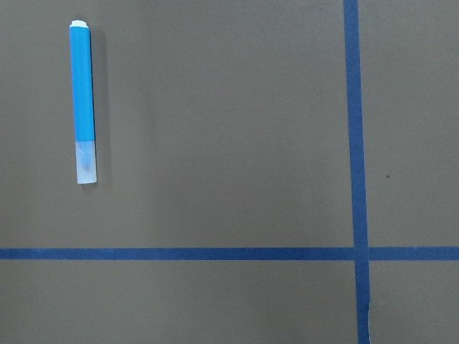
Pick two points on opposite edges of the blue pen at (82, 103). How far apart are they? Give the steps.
Actual size ≈ 13.4 cm
Opposite edges: (78, 19), (87, 183)
Apparent size = sqrt((87 - 78)^2 + (183 - 19)^2) = 164 px
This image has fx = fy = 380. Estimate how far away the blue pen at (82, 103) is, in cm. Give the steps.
Distance from the camera = focal length * actual size / apparent size = 380 * 13.4 / 164 = 31.0 cm
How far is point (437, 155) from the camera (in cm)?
27.3
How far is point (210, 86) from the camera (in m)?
0.303
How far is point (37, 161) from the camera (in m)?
0.334
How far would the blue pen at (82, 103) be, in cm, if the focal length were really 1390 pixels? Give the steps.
Distance from the camera = focal length * actual size / apparent size = 1390 * 13.4 / 164 = 113.6 cm
